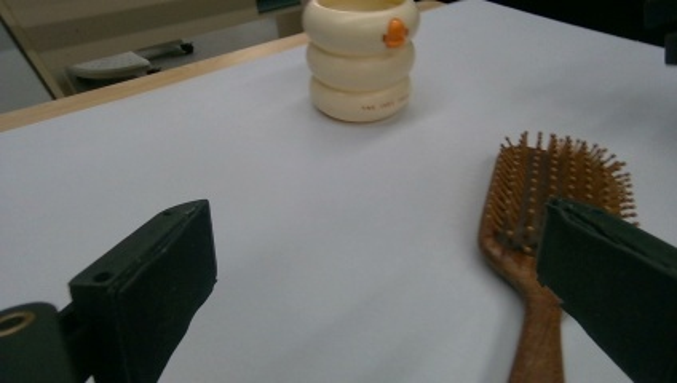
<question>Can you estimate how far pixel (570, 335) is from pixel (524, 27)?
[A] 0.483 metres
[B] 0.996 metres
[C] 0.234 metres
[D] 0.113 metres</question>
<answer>A</answer>
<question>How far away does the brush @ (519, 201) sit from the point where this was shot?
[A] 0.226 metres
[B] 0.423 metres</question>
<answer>A</answer>
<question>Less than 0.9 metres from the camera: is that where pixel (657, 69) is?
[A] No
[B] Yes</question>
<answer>B</answer>
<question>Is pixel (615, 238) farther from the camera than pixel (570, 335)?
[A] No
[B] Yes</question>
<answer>A</answer>
